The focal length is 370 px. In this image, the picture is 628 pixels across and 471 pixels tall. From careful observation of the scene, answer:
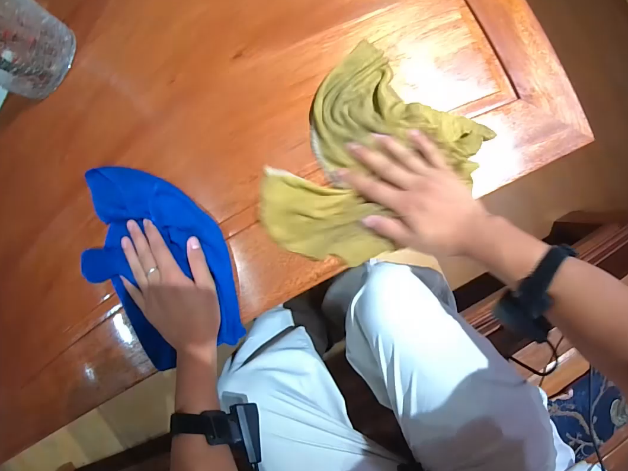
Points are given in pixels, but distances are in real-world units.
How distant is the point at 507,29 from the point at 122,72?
0.517m

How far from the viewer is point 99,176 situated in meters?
0.416

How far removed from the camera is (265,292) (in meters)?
0.417

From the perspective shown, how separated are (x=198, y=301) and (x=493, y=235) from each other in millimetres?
317

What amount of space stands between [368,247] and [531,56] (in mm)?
340

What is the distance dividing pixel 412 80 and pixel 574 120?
9.16 inches

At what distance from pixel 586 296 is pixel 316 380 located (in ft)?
1.333

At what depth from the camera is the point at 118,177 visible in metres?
0.410

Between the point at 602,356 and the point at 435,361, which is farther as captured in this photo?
the point at 435,361

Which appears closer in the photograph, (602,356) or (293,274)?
(602,356)

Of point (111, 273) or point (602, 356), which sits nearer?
point (602, 356)

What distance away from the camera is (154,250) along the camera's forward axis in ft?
1.303

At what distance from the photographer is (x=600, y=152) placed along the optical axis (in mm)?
900

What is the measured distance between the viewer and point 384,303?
0.429 m

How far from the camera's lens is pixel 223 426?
0.335 metres

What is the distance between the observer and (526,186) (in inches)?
36.50

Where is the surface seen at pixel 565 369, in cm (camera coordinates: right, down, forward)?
(40.1, 22.3, 46.2)

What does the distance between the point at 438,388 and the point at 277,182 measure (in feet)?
0.985

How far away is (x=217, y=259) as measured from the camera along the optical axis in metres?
0.407

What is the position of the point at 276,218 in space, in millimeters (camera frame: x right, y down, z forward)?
(-42, -19, 407)

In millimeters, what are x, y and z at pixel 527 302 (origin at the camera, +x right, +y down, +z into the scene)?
(202, 65, 302)
